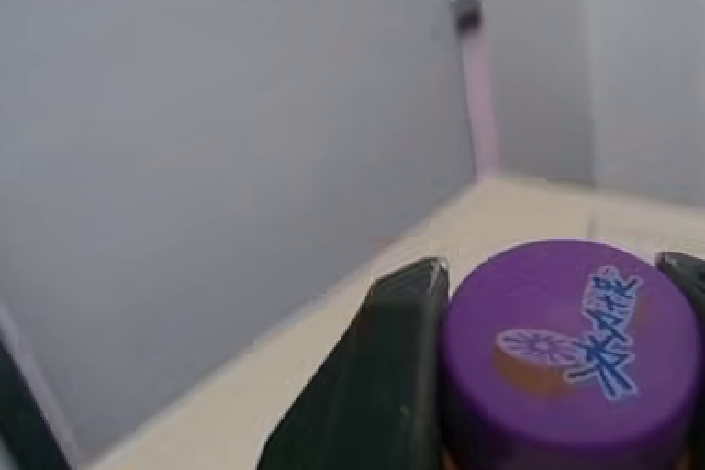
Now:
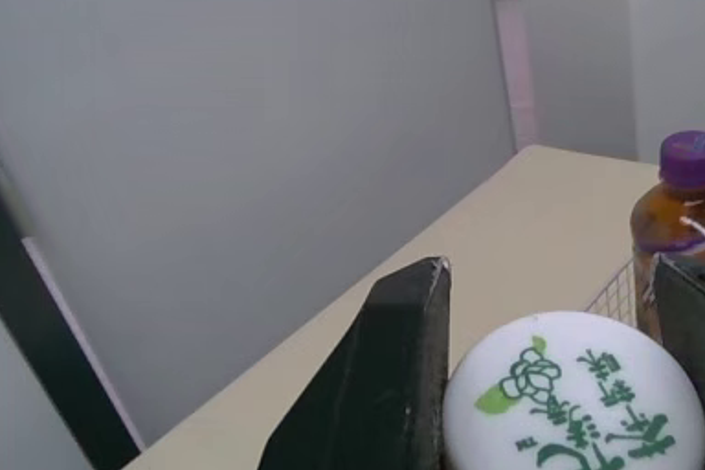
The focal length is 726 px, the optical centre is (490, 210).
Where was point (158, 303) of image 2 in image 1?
[106, 322]
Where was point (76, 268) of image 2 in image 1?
[20, 283]
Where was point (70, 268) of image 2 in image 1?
[14, 283]
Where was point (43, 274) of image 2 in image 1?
out of view
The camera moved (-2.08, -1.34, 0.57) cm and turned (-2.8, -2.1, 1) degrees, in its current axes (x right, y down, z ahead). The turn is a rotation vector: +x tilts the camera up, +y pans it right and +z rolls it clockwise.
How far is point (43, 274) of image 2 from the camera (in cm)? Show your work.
In image 1: out of view, so can't triangulate
Depth by eye ≈ 66.4 cm
